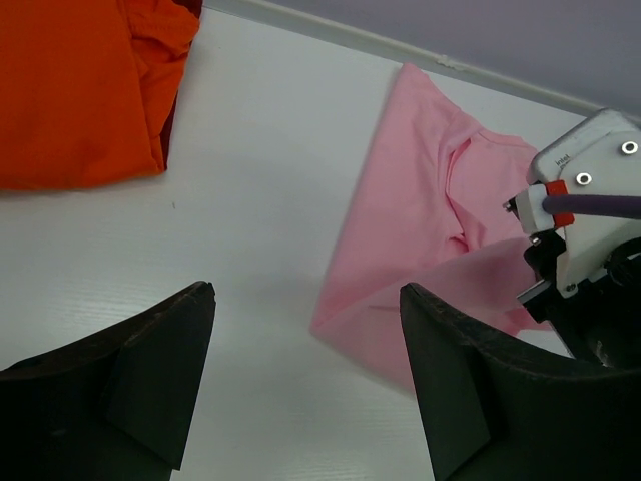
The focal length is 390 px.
Question: Moving the orange t-shirt located at (92,69) horizontally to reach the pink cloth located at (426,222): right or left?
Answer: right

Question: with the orange t-shirt located at (92,69) as reference, is the pink cloth located at (426,222) up or down in the image
Answer: down

